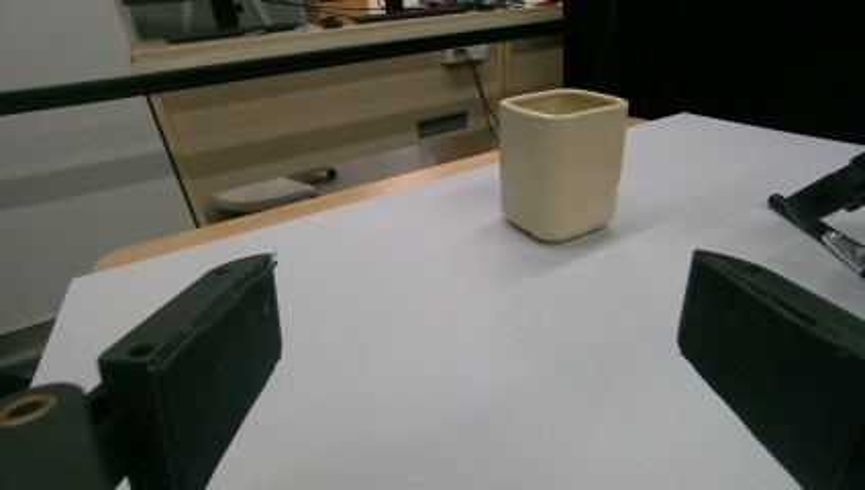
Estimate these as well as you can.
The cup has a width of 3.8 inches.
